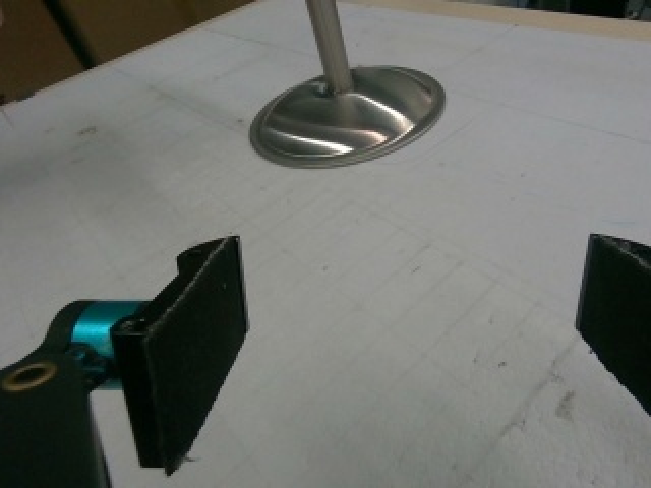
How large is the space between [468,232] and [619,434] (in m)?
0.106

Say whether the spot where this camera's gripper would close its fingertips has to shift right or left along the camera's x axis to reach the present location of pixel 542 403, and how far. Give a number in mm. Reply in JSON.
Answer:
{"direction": "right", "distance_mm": 55}

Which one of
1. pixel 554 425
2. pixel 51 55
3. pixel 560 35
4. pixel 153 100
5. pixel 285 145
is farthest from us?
pixel 51 55

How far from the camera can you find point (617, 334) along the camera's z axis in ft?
0.279

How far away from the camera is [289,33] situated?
506 mm

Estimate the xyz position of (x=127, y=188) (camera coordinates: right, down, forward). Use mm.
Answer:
(-139, -40, 326)

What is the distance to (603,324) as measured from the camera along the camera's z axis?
9.0 centimetres

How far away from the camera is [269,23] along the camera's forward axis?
556mm

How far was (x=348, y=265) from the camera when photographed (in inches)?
8.49

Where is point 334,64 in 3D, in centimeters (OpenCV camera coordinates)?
(0.7, -12.7, 31.1)

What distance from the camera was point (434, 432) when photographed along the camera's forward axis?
0.148 metres

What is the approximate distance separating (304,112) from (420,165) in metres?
0.112

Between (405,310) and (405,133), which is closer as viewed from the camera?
(405,310)

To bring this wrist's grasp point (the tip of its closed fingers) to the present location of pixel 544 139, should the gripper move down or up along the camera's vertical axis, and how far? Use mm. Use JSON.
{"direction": "up", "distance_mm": 69}

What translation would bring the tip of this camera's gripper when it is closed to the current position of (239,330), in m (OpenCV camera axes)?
(-0.037, 0.012, -0.015)

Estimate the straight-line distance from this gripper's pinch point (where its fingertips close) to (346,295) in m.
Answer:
0.093

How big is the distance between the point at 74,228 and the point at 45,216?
3.7 cm

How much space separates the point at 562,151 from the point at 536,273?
0.096 m

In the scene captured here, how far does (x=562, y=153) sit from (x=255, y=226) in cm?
17.9

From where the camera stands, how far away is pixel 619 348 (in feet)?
0.277

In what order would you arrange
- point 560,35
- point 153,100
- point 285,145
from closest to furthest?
point 285,145 → point 560,35 → point 153,100

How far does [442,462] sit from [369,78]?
28.4cm

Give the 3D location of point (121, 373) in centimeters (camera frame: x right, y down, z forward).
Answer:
(-2.9, 1.9, 6.6)

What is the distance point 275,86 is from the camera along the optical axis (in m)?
0.401

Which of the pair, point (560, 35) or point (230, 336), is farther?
point (560, 35)

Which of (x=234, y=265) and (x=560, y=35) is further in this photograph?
(x=560, y=35)

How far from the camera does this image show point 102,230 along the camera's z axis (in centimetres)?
29.2
